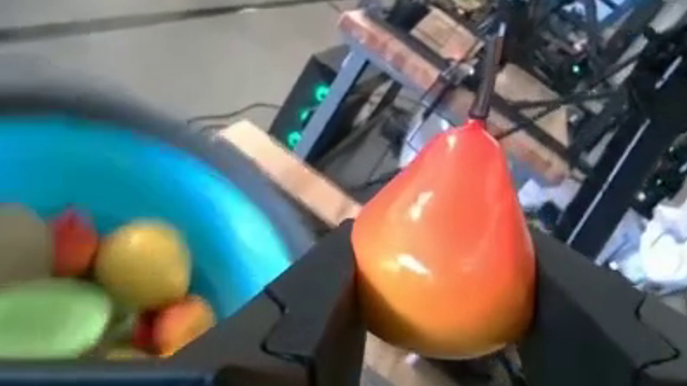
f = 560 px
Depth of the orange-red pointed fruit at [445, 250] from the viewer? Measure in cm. about 8 centimetres
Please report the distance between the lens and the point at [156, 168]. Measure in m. about 0.31 metres
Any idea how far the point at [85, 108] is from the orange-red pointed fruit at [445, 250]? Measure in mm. about 261 millimetres
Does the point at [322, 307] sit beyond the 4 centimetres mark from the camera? yes
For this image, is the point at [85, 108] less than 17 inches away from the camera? yes
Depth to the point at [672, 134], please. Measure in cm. about 50 centimetres
